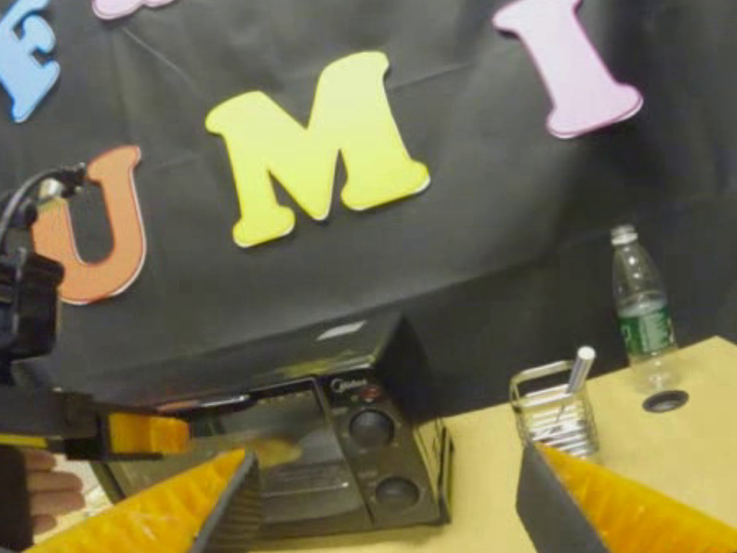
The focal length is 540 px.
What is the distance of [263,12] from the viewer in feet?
2.865

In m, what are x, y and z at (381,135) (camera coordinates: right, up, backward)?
(0.021, 0.262, -0.833)

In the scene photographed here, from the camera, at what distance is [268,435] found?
0.425 m

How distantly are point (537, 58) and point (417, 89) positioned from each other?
20.9cm

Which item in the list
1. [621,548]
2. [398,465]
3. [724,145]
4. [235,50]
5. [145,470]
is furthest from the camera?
[235,50]

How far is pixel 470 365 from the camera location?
0.795 metres

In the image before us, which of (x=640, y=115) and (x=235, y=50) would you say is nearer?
(x=640, y=115)

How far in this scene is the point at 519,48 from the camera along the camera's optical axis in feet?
2.517

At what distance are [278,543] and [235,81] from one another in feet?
2.780

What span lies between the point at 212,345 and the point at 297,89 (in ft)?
1.759

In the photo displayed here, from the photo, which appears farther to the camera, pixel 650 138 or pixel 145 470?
pixel 650 138

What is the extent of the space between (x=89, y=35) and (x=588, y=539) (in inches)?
48.31

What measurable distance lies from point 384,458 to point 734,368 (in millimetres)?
437

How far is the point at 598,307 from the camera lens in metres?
0.751

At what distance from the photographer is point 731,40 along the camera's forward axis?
0.670 metres

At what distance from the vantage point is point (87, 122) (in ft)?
3.010

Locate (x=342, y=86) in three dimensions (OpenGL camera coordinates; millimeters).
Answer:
(-46, 370, -849)

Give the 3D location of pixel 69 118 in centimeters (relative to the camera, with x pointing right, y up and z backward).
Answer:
(-61.9, 36.0, -91.5)

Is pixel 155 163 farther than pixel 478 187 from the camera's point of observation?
Yes

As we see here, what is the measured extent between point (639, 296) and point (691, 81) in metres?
0.491

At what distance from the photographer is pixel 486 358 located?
0.789m

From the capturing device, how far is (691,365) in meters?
0.574

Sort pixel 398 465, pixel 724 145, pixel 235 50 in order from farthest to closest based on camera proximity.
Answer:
pixel 235 50 > pixel 724 145 > pixel 398 465
